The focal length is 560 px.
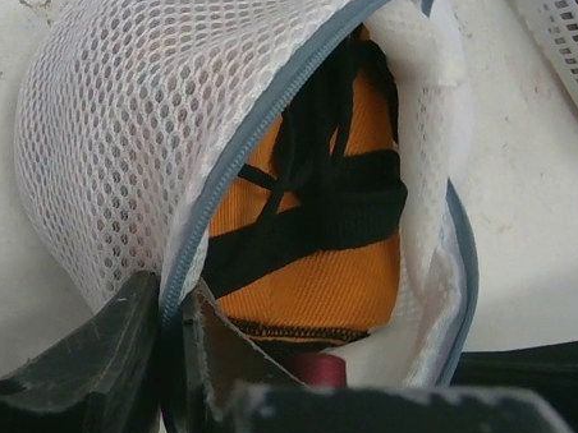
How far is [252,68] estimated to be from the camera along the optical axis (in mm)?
127

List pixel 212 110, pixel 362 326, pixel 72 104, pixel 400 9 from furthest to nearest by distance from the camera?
pixel 362 326
pixel 400 9
pixel 72 104
pixel 212 110

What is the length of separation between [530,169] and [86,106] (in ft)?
1.28

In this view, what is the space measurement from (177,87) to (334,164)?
8.5 centimetres

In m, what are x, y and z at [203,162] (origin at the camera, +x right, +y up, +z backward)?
(-0.019, 0.012, -0.123)

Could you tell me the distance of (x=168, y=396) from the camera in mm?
124

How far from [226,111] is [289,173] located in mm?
76

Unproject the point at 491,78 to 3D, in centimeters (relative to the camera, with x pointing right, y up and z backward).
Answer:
(14.3, 9.9, -43.0)

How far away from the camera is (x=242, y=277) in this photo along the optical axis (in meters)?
0.19

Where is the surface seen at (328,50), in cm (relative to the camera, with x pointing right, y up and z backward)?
(0.9, 3.9, -13.4)

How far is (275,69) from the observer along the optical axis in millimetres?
127

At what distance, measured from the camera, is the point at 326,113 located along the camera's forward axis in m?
0.20

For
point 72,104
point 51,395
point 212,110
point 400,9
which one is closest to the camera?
point 51,395

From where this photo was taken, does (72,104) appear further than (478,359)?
No

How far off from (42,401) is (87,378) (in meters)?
0.01

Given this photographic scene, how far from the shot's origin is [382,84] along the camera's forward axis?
0.21 metres

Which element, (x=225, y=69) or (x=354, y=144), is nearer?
(x=225, y=69)

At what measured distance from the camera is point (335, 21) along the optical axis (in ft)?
0.44

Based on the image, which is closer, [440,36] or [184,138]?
[184,138]

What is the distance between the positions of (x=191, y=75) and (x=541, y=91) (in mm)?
415

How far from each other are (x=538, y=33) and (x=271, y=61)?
396 millimetres

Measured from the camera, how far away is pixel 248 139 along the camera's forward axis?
12.5 centimetres

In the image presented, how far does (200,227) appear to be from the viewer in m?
0.12
